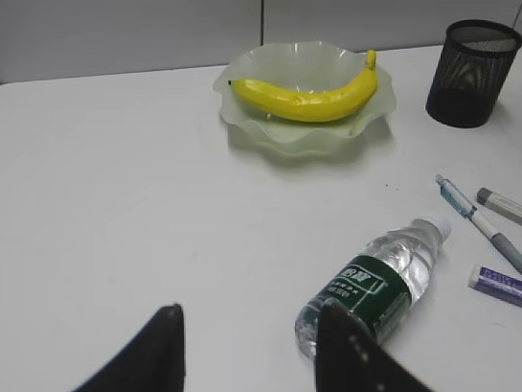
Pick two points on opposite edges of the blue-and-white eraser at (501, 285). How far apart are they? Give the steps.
True size ≈ 2.1 cm
Edges: (497, 298), (505, 275)
Size in the image = √((505 − 497)² + (298 − 275)²) = 24 px
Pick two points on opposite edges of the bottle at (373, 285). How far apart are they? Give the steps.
True size ≈ 5.7 cm
Edges: (350, 261), (404, 316)
Size in the image = √((404 − 350)² + (316 − 261)²) = 77 px
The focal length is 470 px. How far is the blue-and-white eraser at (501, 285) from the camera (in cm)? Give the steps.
Distance from the camera = focal length × true size / size in the image = 470 × 2.1 / 24 = 41.1 cm
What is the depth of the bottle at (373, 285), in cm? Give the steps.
Distance from the camera = focal length × true size / size in the image = 470 × 5.7 / 77 = 34.8 cm
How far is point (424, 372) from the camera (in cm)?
36.3
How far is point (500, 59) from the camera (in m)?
0.518
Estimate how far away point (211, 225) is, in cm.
47.6
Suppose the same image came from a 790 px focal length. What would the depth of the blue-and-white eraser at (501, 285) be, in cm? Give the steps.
Distance from the camera = focal length × true size / size in the image = 790 × 2.1 / 24 = 69.1 cm
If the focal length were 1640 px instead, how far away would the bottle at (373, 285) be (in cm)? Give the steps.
Distance from the camera = focal length × true size / size in the image = 1640 × 5.7 / 77 = 121.4 cm
